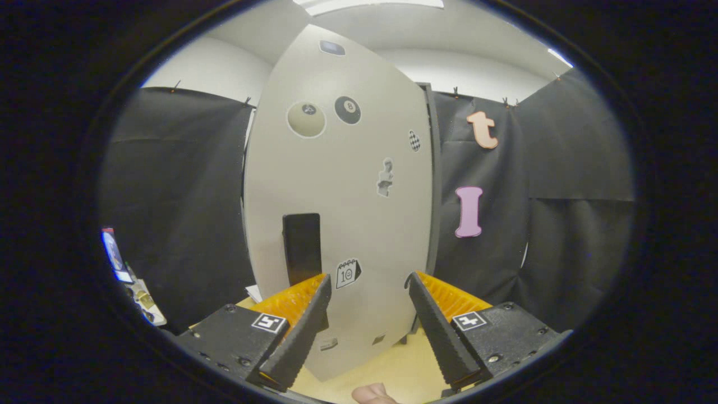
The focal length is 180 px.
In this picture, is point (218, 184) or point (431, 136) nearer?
point (431, 136)

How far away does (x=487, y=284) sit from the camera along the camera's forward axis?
88.6 cm

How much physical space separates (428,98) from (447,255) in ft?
2.926

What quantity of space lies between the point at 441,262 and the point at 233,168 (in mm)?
1412

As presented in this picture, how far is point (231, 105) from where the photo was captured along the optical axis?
0.766 meters

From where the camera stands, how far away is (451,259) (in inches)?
36.47

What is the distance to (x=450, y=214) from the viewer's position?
905 mm

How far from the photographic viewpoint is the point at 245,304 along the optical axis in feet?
2.157

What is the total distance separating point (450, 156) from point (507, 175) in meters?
0.379

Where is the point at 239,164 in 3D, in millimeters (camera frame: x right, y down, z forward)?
(-798, -329, 954)

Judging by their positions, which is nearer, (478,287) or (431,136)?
(431,136)

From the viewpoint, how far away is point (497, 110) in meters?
0.753

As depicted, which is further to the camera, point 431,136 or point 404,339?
point 404,339

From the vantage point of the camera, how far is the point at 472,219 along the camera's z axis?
34.33 inches

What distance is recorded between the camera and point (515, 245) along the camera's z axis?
810 mm

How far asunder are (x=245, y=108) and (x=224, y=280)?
52.32 inches

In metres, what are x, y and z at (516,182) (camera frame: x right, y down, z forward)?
(0.890, -0.182, 0.782)
